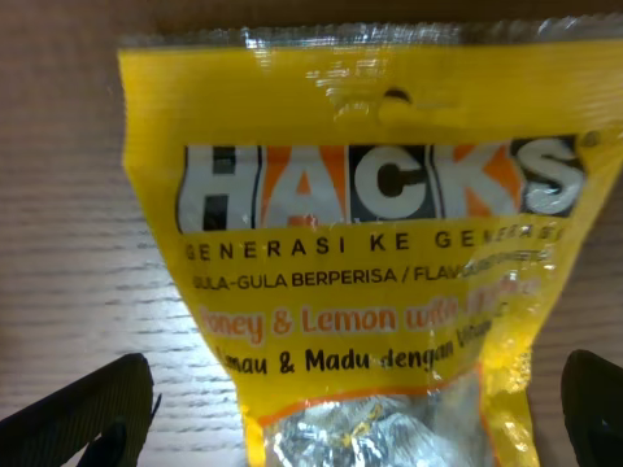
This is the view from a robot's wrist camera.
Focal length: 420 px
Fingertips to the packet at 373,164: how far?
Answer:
Close to 5.0 cm.
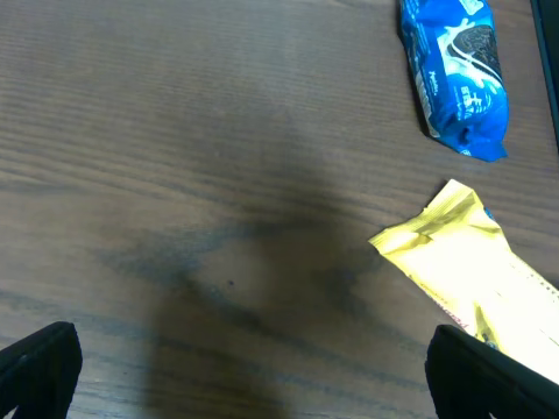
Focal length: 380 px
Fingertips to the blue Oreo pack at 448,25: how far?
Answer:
Close to 24.0 cm.
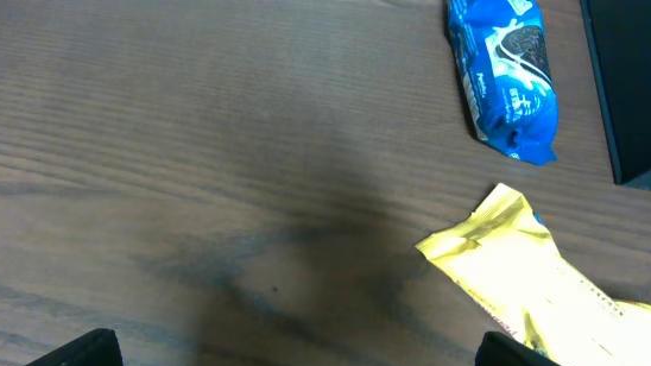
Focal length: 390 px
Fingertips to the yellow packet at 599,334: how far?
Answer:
Close to 15.3 cm.
